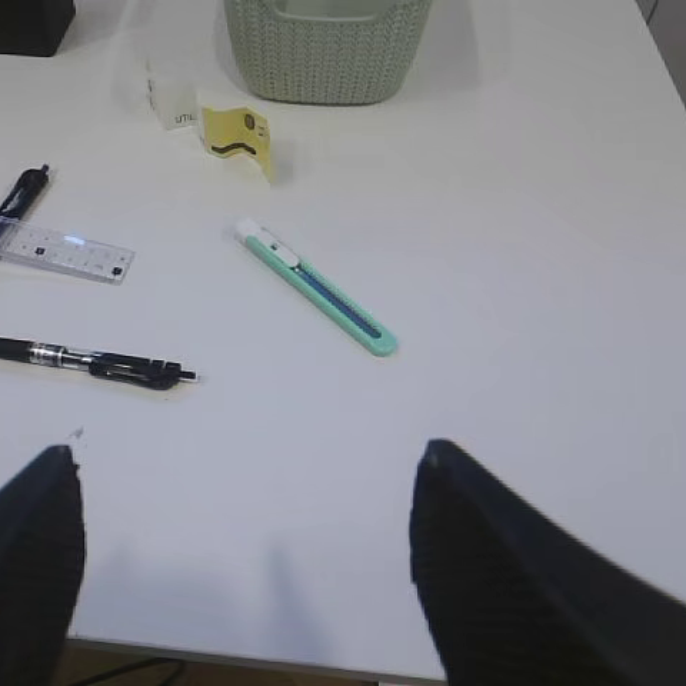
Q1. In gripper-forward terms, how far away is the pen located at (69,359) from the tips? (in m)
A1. About 0.246 meters

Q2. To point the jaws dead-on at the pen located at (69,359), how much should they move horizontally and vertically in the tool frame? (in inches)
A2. Left by 3.6 inches, down by 4.3 inches

